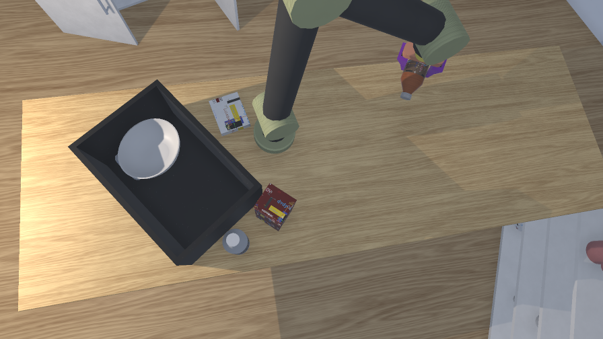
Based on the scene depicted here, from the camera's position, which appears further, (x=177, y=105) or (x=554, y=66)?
(x=554, y=66)

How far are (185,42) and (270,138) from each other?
124.1cm

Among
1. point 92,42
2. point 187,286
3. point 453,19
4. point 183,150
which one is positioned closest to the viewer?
point 453,19

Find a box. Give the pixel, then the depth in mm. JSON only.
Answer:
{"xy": [274, 206], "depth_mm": 803}

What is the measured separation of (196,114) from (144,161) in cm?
22.4

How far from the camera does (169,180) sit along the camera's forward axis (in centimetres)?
98.5

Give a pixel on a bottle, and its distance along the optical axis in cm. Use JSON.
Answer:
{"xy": [235, 241], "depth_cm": 79.2}

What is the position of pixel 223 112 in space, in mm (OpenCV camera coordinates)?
(-231, -167, 1032)

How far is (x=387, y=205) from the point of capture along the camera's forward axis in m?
1.031

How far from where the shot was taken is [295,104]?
108.5 cm

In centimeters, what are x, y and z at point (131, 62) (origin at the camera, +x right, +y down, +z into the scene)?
(-87.6, -55.3, 180.5)

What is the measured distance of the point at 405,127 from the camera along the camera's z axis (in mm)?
1101

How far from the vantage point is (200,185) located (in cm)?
99.0

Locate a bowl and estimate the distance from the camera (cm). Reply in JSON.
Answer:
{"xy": [149, 148], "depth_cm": 91.2}

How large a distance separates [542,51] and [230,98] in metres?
1.091

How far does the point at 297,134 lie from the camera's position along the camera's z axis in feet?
3.477

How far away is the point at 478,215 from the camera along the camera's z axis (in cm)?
105.1

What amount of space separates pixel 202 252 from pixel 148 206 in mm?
205

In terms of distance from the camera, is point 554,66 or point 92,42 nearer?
point 554,66

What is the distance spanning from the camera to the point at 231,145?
1.031 metres
